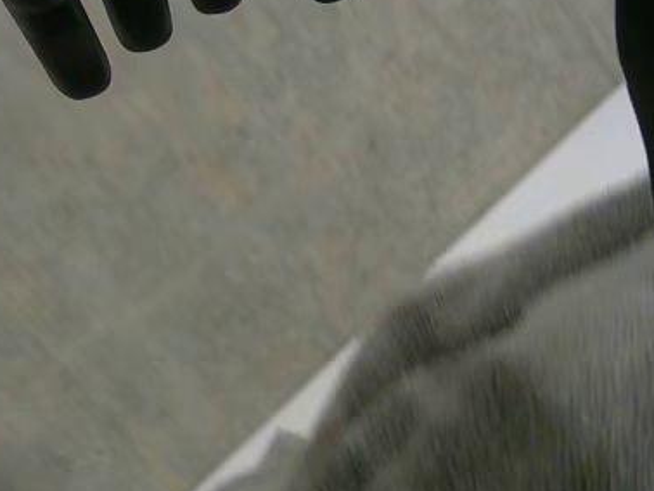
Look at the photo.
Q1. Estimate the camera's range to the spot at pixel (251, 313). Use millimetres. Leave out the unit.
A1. 493

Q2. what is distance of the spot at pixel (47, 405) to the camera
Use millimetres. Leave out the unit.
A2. 463

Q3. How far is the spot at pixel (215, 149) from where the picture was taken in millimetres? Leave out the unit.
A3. 477

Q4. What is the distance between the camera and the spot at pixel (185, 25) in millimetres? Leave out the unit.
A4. 464

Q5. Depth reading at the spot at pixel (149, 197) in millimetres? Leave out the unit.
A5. 468

